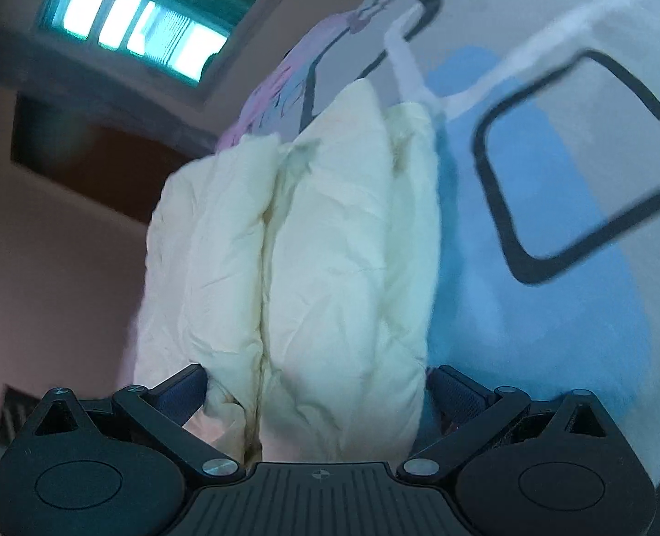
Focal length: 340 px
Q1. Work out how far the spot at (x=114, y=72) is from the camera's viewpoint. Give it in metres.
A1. About 1.602m

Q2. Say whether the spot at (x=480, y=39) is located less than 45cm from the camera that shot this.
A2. Yes

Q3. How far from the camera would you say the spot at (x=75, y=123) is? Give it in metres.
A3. About 1.731m

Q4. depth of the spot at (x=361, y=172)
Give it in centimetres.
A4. About 13.0cm

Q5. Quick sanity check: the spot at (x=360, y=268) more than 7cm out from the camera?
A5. Yes

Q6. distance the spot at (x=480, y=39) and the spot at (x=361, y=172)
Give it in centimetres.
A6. About 17.3cm

